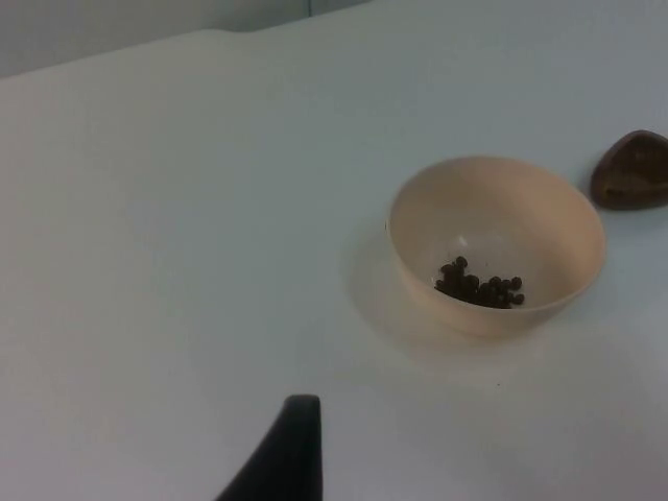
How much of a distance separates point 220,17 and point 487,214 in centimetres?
40.9

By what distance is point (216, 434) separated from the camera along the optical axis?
0.42 m

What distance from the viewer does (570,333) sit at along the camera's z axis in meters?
0.47

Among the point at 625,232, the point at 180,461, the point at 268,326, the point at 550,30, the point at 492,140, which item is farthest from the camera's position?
the point at 550,30

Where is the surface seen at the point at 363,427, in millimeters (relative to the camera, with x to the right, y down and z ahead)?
(17, 108, 420)

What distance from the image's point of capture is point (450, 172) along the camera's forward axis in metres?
0.48

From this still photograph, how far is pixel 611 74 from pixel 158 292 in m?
0.51

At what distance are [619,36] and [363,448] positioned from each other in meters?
0.56

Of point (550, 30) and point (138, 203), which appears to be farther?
point (550, 30)

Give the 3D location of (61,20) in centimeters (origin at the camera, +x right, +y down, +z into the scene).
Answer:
(-28.0, -24.4, 65.2)

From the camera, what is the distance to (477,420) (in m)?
0.42

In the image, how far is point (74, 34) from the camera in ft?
2.19

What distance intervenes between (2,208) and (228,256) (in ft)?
0.67

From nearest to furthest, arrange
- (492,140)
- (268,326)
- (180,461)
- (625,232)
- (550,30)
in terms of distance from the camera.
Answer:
(180,461) < (268,326) < (625,232) < (492,140) < (550,30)

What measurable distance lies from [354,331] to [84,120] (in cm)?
35.5

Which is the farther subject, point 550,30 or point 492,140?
point 550,30

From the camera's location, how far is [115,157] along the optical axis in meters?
0.59

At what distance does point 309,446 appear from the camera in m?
0.10

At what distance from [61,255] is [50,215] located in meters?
0.05

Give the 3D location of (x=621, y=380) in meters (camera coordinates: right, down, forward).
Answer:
(0.194, 0.081, 0.441)

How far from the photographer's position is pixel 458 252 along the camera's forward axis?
510 millimetres

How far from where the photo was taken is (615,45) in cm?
70.3

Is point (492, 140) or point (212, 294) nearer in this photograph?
point (212, 294)
